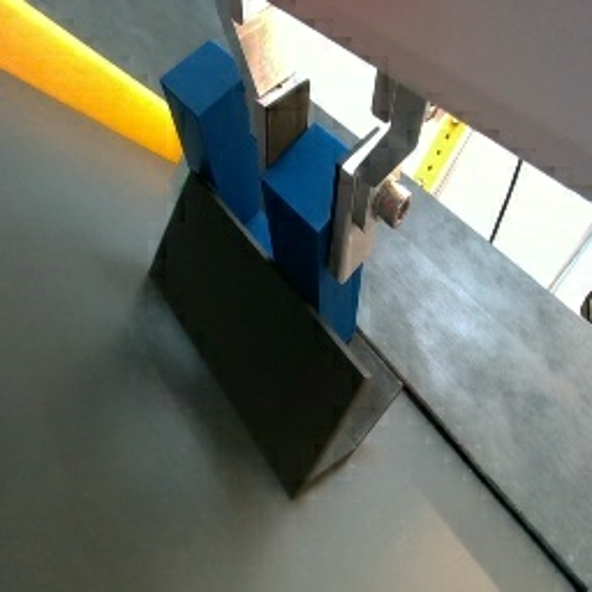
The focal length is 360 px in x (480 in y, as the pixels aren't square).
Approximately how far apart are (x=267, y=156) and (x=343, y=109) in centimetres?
68.0

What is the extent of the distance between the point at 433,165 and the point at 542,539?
37.6 centimetres

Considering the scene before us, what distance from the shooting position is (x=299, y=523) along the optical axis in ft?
0.44

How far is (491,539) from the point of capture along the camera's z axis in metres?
0.24

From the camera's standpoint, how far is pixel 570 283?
47.0cm

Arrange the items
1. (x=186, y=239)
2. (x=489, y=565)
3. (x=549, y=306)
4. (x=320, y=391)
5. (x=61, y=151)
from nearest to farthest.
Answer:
(x=320, y=391) < (x=186, y=239) < (x=489, y=565) < (x=61, y=151) < (x=549, y=306)

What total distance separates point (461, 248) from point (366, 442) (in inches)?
11.15

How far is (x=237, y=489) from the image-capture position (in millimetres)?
128

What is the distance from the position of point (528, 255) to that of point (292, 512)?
52.9cm

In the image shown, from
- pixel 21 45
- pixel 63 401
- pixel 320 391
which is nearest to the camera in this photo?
pixel 63 401

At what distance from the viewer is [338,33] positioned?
0.239 feet

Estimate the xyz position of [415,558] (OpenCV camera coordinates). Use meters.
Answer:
(0.059, 0.091, 0.167)

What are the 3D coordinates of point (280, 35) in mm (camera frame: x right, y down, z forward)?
(-3, -67, 122)

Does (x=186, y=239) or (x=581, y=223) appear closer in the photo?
(x=186, y=239)

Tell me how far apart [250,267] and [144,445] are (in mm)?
70

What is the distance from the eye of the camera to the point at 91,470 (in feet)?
0.32

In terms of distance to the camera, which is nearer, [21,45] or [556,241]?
[21,45]

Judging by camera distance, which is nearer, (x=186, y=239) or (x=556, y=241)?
(x=186, y=239)

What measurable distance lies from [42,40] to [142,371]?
0.26 meters

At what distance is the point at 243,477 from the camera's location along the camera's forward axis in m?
0.13

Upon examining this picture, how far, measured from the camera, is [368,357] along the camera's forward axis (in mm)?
210

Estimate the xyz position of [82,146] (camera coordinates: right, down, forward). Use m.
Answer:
(-0.151, -0.083, 0.262)

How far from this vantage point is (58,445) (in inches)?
3.83
